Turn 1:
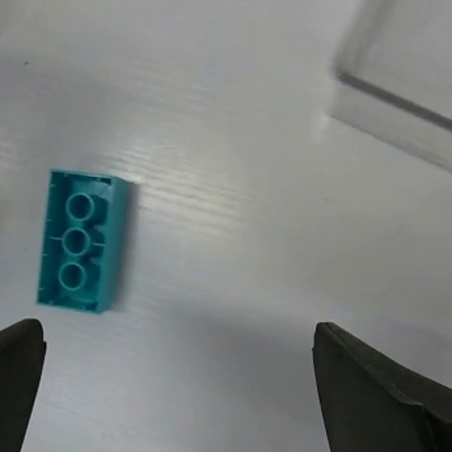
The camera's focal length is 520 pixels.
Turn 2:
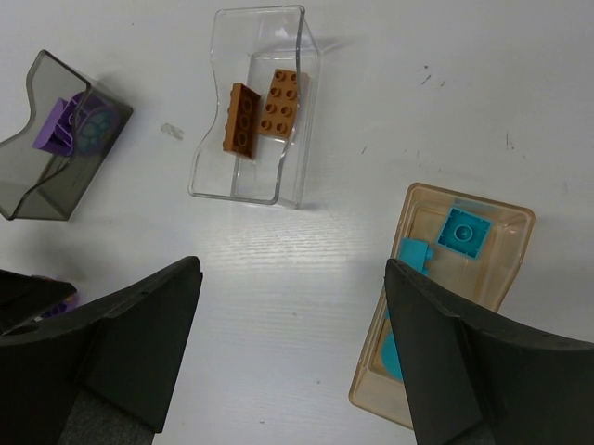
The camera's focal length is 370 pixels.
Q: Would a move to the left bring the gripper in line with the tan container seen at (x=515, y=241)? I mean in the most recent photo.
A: no
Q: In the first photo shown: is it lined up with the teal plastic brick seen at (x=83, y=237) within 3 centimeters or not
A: no
